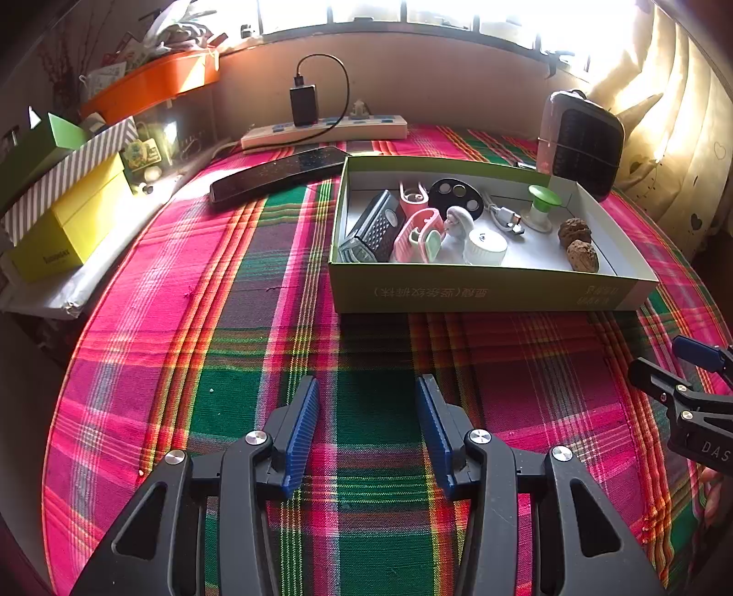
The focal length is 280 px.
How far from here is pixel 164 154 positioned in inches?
12.96

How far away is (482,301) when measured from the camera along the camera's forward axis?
0.142 meters

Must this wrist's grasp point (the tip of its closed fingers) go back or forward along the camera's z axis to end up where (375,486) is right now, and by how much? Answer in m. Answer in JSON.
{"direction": "back", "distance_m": 0.032}

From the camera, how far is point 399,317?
0.493 feet

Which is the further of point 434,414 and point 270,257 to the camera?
point 270,257

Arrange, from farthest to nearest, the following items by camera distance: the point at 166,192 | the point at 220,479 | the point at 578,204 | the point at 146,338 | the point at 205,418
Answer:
1. the point at 166,192
2. the point at 578,204
3. the point at 146,338
4. the point at 205,418
5. the point at 220,479

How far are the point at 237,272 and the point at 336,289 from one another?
88 millimetres

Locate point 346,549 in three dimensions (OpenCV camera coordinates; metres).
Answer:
(-0.008, 0.092, 0.081)

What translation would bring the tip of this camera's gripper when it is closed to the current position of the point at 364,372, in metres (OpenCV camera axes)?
(-0.001, -0.006, 0.001)

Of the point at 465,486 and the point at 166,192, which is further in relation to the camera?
the point at 166,192

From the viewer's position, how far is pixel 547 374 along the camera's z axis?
4.94 inches

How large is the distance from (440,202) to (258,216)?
152mm

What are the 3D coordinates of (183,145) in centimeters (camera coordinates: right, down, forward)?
(-32.3, -29.4, 35.6)

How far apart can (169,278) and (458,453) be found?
21.8cm

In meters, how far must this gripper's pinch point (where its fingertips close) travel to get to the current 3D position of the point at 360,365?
0.010

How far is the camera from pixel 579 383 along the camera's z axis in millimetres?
120

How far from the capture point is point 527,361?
0.131 meters

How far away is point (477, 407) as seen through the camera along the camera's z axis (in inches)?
4.65

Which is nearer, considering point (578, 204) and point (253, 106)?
point (578, 204)

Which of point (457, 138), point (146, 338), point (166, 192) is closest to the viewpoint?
point (146, 338)

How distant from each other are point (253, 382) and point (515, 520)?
123 millimetres

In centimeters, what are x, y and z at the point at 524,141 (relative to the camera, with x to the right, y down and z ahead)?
(31.6, -34.0, 42.5)

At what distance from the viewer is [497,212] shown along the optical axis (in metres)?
0.202

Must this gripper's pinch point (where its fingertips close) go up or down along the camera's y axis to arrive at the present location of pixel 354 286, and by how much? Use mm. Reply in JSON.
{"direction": "up", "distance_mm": 47}

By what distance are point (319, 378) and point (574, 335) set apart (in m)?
0.152

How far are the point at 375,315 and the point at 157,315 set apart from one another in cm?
14.9

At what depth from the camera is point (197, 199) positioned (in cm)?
25.9
